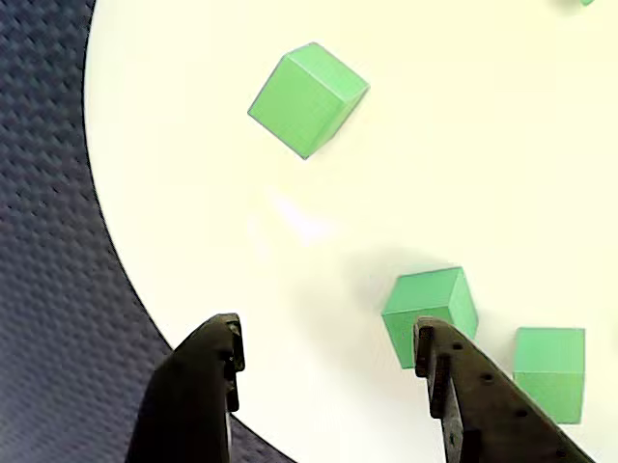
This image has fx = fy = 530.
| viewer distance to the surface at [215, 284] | 20 cm |
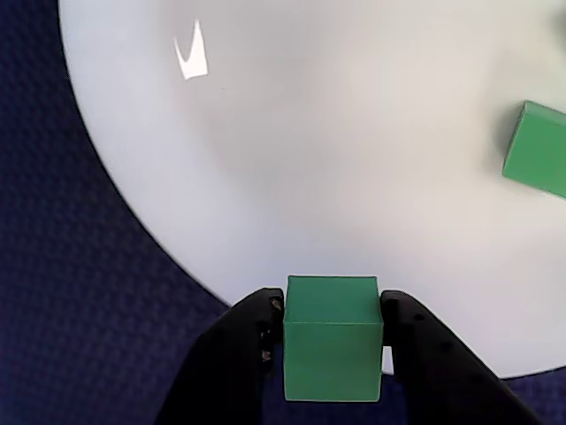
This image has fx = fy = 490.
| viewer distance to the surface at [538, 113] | 14 cm |
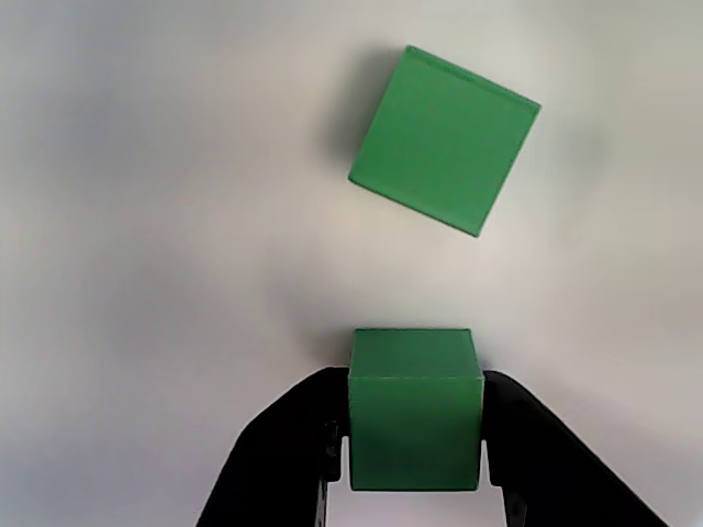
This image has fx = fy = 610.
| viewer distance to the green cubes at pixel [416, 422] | 10 cm |
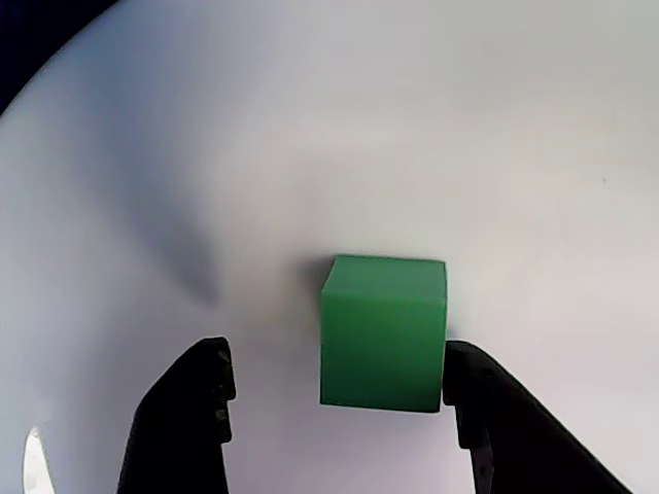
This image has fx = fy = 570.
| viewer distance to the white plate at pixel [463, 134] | 11 cm |
